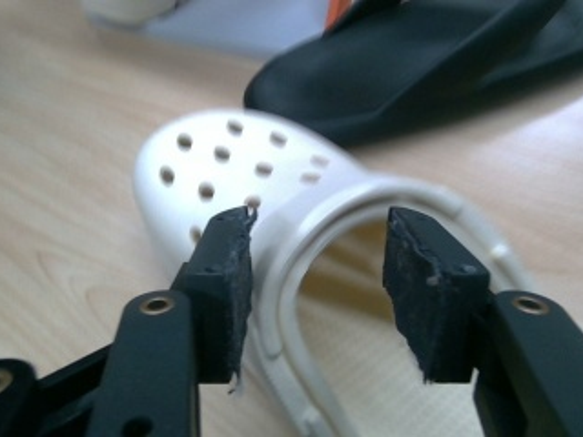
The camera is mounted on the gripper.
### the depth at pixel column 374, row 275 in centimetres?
The camera is 20.5 centimeters from pixel column 374, row 275.

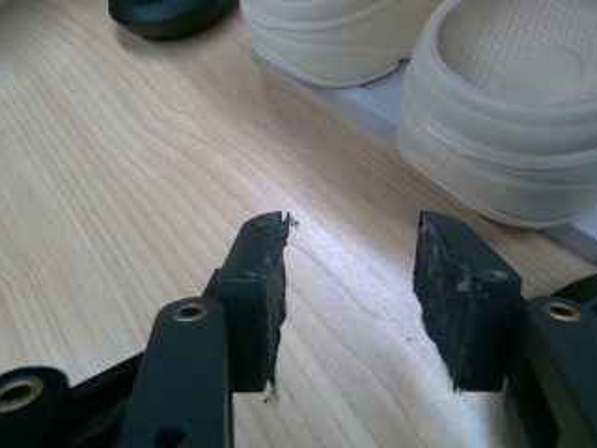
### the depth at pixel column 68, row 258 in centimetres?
The camera is 19.4 centimeters from pixel column 68, row 258.

